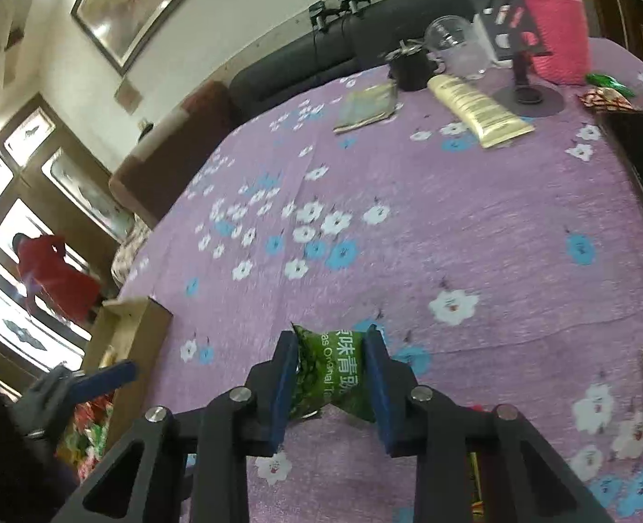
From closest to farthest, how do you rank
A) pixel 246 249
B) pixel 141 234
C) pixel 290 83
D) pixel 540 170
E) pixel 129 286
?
pixel 540 170 < pixel 246 249 < pixel 129 286 < pixel 290 83 < pixel 141 234

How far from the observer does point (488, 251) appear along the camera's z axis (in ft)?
0.482

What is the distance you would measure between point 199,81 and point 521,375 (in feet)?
7.256

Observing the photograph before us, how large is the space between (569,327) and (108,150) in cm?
366.2

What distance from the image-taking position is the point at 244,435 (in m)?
0.065

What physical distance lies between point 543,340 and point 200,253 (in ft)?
1.165

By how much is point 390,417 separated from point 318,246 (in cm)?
16.8

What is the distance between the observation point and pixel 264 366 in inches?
3.64

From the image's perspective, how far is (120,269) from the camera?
2.064m

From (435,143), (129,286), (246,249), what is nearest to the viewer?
(435,143)

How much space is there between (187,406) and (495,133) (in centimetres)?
34.3

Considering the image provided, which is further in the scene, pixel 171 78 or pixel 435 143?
pixel 171 78

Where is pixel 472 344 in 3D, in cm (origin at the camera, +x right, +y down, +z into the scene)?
(7.6, 4.2, 12.4)

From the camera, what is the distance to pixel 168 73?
1.550 meters

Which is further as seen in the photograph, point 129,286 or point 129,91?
point 129,91

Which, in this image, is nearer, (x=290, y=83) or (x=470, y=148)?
(x=470, y=148)

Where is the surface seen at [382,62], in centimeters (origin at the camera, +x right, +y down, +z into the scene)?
(25.8, -86.9, 100.5)

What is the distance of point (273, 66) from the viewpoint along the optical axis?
48.09 inches

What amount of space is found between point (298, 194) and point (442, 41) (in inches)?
11.07

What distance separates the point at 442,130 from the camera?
235mm

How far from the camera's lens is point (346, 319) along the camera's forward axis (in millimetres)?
175

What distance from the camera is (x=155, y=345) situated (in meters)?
0.266

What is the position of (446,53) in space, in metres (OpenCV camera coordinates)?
(0.160, -0.272, 0.272)
